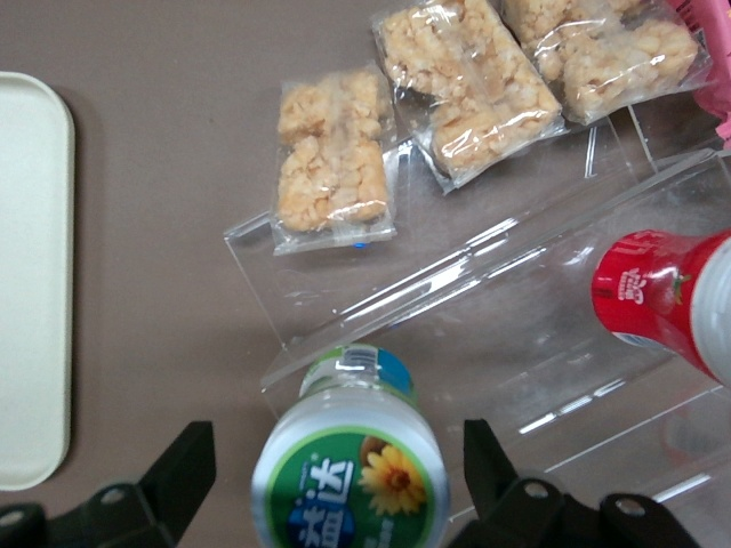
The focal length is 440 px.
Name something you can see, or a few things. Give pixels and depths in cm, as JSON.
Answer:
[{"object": "green gum", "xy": [351, 477], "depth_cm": 11.6}]

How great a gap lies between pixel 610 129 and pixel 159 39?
29.5 centimetres

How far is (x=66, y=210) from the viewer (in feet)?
0.922

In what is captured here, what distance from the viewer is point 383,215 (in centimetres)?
22.4

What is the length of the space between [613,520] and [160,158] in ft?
0.981

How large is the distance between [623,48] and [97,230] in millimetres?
328

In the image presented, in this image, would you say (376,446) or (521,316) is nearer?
(376,446)

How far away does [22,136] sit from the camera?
0.927 ft

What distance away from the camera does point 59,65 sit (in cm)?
28.3

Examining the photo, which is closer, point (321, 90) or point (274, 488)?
point (274, 488)

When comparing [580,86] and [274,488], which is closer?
[274,488]

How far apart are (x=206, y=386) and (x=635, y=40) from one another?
32.1 centimetres

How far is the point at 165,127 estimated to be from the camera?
0.284m

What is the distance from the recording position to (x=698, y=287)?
12.8 centimetres

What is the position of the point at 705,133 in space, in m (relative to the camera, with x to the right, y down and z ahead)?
(0.212, -0.090, 0.276)

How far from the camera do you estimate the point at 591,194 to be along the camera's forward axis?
280 mm

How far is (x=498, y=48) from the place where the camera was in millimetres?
234

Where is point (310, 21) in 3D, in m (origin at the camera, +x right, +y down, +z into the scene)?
(-0.039, -0.162, 0.279)
